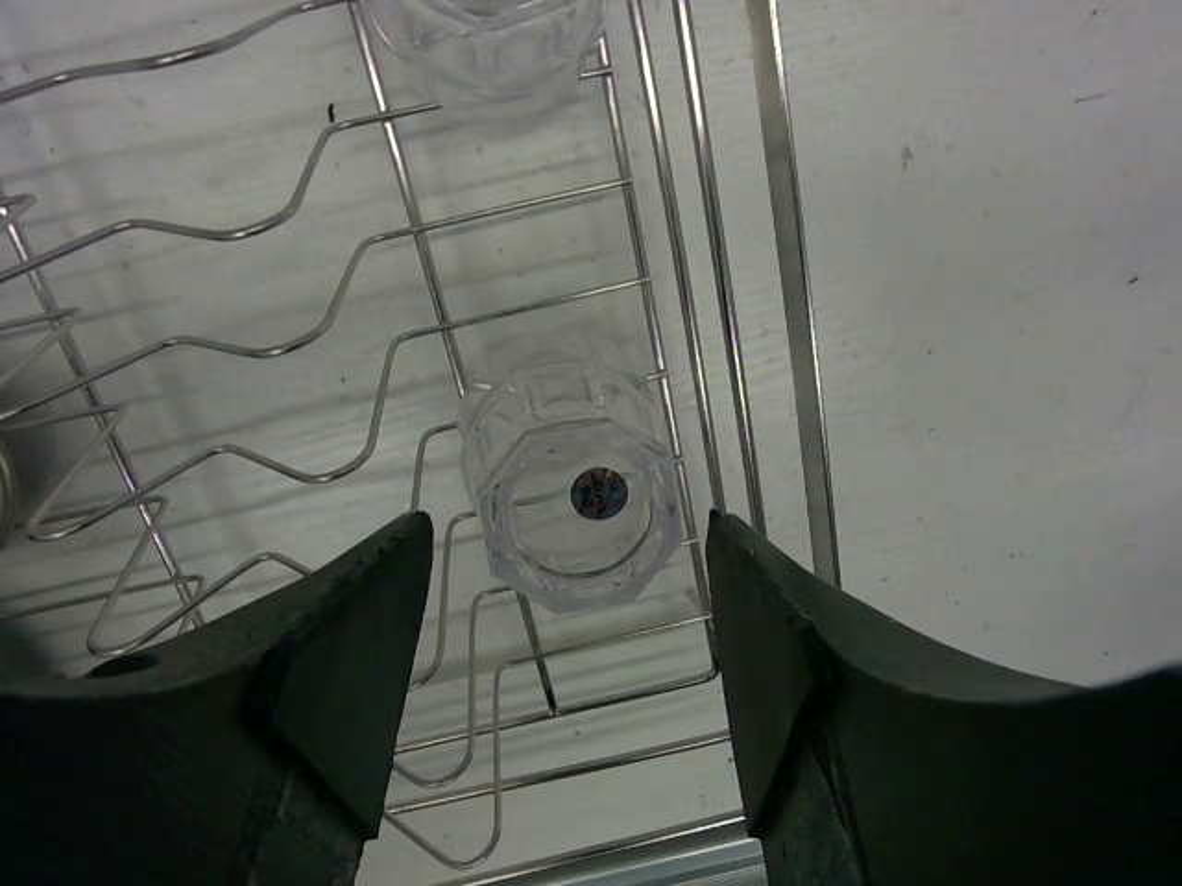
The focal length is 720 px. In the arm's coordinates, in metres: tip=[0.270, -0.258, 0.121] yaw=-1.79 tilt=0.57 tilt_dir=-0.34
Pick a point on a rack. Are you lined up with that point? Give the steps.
Rack: pixel (50, 521)
Going straight down, the gripper lands at: (559, 533)
Offset right in the picture ≈ -0.178 m
Offset up in the picture ≈ -0.032 m
Picture right, in the arm's axes = (cos(yaw), sin(yaw)) = (cos(-1.79), sin(-1.79)) = (-0.217, -0.976)
Picture up, in the arm's axes = (-sin(yaw), cos(yaw)) = (0.976, -0.217)
Move = offset right · picture right + offset up · picture up = -0.178 · (-0.217, -0.976) + (-0.032) · (0.976, -0.217) = (0.007, 0.181) m
Goal = tip + move = (0.270, -0.258) + (0.007, 0.181) = (0.277, -0.077) m
Length of the move = √(0.007² + 0.181²) = 0.181 m
Lined up (within 0.02 m)? 0.181 ≥ 0.02, so no
